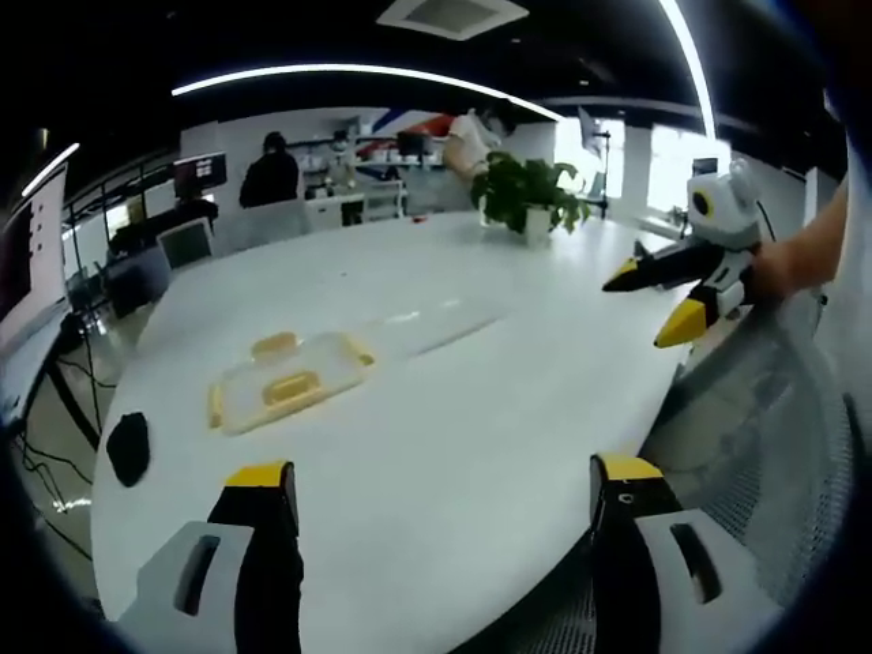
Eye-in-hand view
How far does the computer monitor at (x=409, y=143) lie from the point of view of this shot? 359.8 cm
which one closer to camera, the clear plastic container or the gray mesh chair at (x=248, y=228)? The clear plastic container
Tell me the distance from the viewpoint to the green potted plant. 74.4 cm
